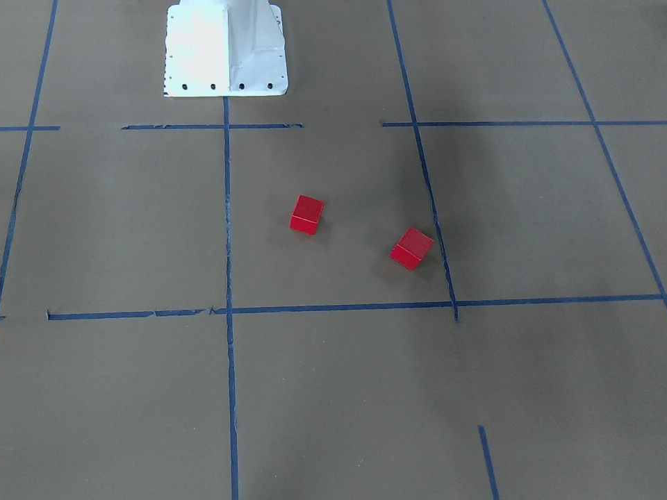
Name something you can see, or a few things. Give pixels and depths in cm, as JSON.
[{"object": "red block", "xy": [306, 215], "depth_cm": 86.3}, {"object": "white central pedestal column", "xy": [213, 47], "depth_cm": 99.6}]
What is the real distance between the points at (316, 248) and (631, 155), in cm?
72.0
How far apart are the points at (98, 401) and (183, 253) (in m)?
0.286
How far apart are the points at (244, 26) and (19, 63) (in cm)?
49.8
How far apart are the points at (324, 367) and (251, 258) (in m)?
0.232
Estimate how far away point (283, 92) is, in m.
1.034
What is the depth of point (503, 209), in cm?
94.6
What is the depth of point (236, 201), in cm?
92.2
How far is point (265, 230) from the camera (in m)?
0.904
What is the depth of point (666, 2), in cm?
120.5
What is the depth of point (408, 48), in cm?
111.5
